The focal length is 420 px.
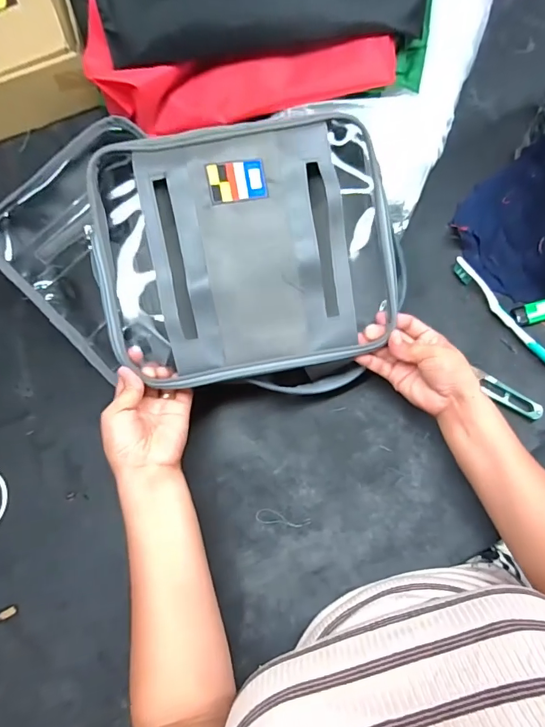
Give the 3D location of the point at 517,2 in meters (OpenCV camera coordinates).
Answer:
(0.363, -0.521, 0.640)

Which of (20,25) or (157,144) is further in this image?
(20,25)

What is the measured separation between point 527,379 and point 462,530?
0.615 feet

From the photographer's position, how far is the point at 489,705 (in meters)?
0.172

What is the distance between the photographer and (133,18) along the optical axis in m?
0.554

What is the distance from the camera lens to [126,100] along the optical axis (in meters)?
0.592

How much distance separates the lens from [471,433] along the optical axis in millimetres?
374

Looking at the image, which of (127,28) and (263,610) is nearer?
(263,610)

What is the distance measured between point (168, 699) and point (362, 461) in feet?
0.892

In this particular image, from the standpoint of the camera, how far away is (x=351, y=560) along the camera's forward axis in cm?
40.9

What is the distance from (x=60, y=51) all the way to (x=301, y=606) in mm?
732

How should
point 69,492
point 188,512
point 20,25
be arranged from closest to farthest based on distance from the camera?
point 188,512, point 69,492, point 20,25

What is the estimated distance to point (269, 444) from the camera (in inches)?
18.49

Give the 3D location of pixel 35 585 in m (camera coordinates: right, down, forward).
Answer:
(-0.250, 0.241, 0.457)

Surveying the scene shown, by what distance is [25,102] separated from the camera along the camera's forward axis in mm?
657

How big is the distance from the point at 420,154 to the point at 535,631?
550 mm

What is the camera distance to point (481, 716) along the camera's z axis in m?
0.170

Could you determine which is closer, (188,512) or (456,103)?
(188,512)

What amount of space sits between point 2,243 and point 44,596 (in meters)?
0.392

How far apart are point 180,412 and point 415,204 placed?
38.8 cm

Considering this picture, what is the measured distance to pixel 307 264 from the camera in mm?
401

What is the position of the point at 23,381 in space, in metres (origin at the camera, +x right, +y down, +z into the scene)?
(-0.294, 0.027, 0.544)

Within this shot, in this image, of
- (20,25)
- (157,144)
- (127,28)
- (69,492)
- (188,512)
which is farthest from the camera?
(20,25)
